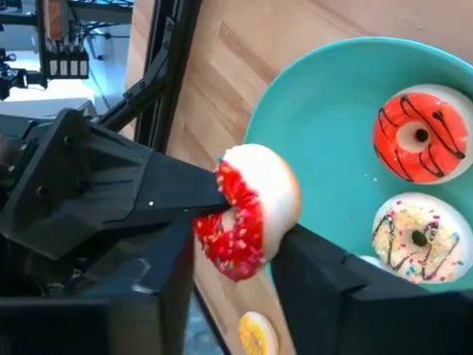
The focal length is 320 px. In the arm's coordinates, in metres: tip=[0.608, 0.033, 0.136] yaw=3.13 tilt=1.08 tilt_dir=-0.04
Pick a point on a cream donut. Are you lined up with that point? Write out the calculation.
Cream donut: pixel (423, 240)
Going straight down, the gripper lands at: (421, 182)
Offset right in the image ≈ 0.008 m
Offset up in the image ≈ -0.028 m
Image right, in the arm's axes = (cos(yaw), sin(yaw)) = (cos(3.13), sin(3.13)) = (-1.000, 0.012)
Image up, in the arm's axes = (-sin(yaw), cos(yaw)) = (-0.012, -1.000)
Move = offset right × image right + offset up × image up = 0.008 × (-1.000, 0.012) + (-0.028) × (-0.012, -1.000) = (-0.008, 0.028) m
Goal = tip + move = (0.608, 0.033) + (-0.008, 0.028) = (0.600, 0.061) m
Distance to move = √((-0.008)² + 0.028²) = 0.029 m
Lined up (within 0.02 m)? 0.029 ≥ 0.02, so no
